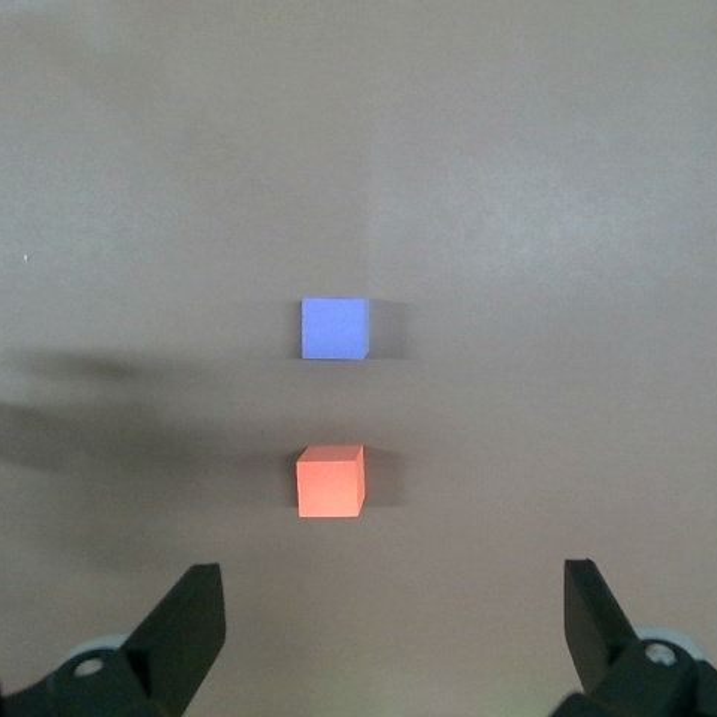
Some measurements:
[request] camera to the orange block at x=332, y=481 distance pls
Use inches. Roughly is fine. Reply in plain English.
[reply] The distance between the lens and the orange block at x=332, y=481 is 23 in.
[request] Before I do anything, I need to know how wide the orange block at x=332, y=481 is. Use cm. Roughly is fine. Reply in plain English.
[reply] The width across the orange block at x=332, y=481 works out to 7 cm.
